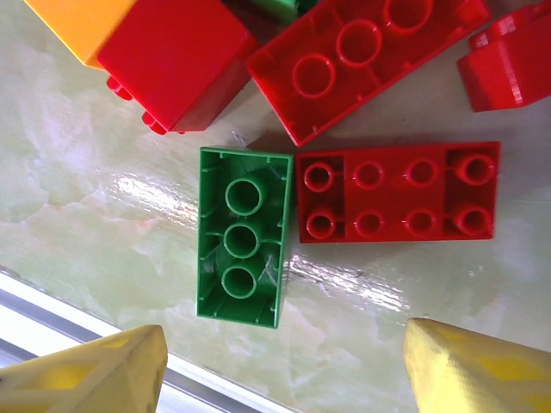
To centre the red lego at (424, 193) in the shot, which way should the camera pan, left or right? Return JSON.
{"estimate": "right"}

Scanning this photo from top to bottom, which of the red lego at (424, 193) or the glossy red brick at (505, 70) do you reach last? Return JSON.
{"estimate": "the red lego"}

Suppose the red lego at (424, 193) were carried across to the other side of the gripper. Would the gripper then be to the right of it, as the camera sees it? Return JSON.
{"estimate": "yes"}

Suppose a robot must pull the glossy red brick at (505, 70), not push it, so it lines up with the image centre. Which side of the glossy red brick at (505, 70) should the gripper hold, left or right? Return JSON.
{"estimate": "left"}

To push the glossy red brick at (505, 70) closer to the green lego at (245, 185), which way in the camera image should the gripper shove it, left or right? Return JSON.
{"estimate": "left"}

